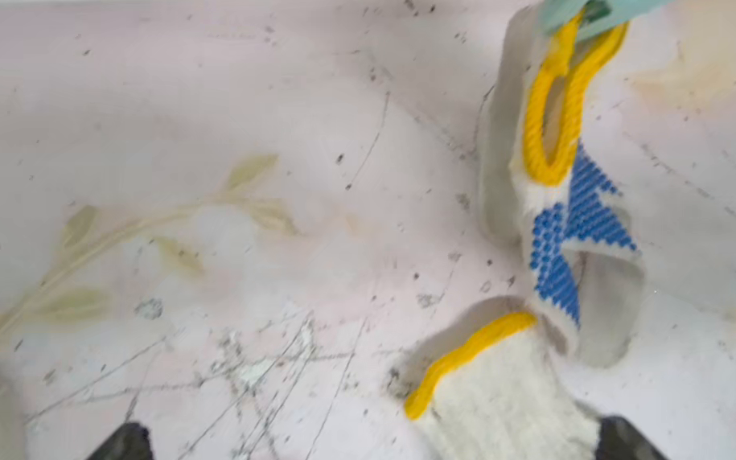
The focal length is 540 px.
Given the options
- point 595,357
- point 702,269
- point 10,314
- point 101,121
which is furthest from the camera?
point 702,269

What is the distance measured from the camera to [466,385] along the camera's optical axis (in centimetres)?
24.8

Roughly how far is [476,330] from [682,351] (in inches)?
4.54

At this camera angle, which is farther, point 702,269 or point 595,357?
point 702,269

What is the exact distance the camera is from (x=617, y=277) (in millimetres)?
263

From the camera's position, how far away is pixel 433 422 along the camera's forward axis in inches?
9.49

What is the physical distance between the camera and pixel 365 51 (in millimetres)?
279

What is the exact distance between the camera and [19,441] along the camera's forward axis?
217 mm

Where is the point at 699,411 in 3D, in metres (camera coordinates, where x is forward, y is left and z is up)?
(0.287, -0.167, -0.083)

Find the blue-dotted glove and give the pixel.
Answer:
(582, 219)

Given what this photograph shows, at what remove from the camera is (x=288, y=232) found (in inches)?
10.00

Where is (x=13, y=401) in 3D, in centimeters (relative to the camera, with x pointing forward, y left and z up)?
(21.9, 13.5, -5.9)

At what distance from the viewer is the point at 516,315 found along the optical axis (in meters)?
0.26

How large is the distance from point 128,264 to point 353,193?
10.3 centimetres

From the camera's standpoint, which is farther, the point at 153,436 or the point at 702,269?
the point at 702,269

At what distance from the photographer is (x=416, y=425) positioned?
0.25 meters

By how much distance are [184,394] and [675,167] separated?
0.28 meters

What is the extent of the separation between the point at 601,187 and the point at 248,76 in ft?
0.59
